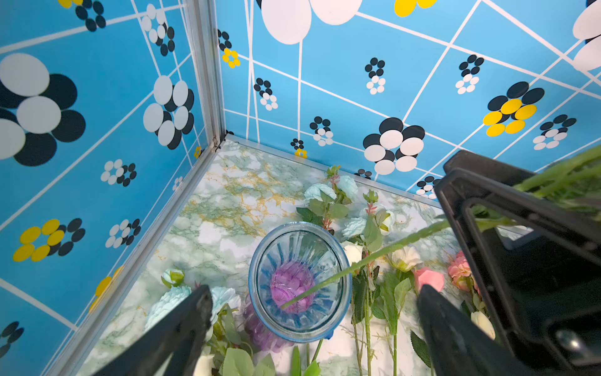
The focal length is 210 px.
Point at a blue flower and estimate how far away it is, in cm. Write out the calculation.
Location: (314, 192)
Edge pixels: (304, 193), (334, 191)
Span in the image = √((334 − 304)² + (193 − 191)²) = 30 px
Actual span ≈ 6.8 cm
Depth = focal length × actual span ÷ span in the image = 210 × 6.8 ÷ 30 = 47.6 cm
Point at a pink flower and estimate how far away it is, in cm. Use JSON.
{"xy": [426, 277], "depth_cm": 42.9}
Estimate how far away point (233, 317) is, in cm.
34.5
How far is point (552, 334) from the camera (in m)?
0.085
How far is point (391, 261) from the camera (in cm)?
46.2
